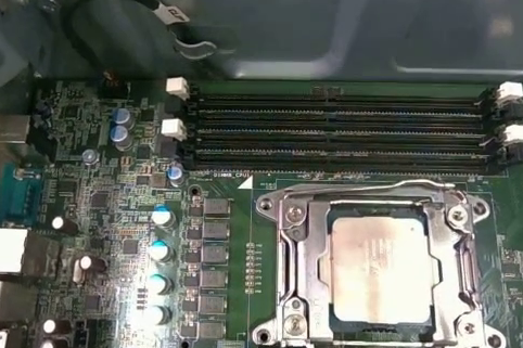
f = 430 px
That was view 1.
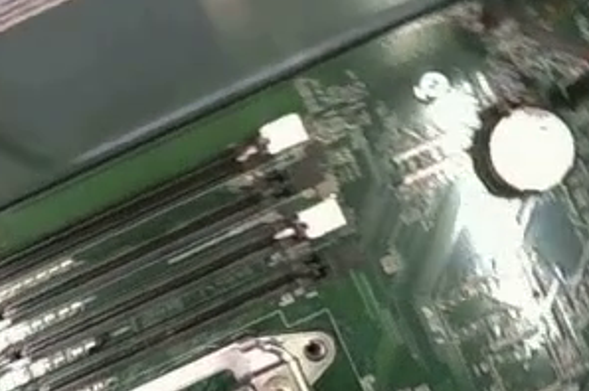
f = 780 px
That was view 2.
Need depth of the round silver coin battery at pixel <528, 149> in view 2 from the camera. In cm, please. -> 18.6cm.
